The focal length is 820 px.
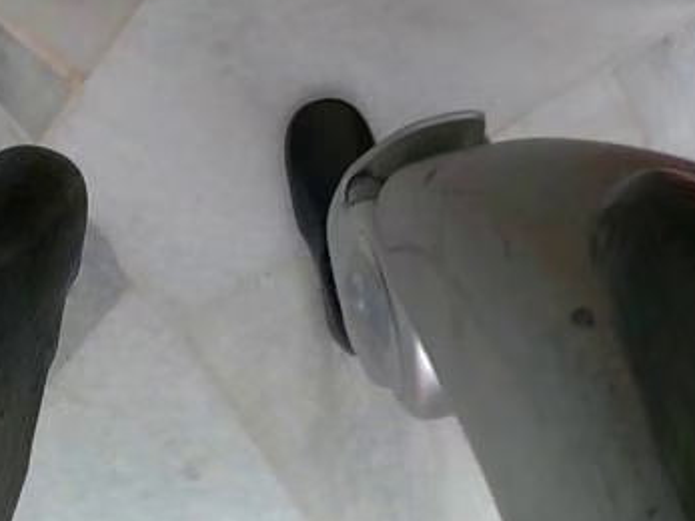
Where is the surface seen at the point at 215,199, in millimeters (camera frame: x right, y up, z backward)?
(-102, 47, -622)

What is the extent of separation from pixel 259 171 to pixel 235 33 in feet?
0.351

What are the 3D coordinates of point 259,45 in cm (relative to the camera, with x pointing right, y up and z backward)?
(-6.7, 16.4, -60.7)

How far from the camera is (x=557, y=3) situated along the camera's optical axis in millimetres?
621

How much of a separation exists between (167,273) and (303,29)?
0.215 metres

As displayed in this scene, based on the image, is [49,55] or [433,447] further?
[433,447]

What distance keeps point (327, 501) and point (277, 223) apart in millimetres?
223

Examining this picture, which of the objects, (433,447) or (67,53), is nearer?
(67,53)

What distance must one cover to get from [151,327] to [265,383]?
0.324ft

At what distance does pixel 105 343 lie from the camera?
0.633 metres

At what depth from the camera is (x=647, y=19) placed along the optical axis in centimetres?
63.0

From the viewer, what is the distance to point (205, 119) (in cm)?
61.2

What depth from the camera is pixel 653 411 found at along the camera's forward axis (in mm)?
89

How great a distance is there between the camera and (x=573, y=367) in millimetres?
117

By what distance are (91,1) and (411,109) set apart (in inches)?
10.17

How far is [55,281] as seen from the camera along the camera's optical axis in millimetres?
92

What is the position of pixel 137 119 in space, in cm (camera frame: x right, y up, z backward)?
(-16.1, 10.8, -60.9)

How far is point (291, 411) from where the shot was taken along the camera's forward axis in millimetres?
651

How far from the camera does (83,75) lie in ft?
1.973

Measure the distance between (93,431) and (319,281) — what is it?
21.3 cm
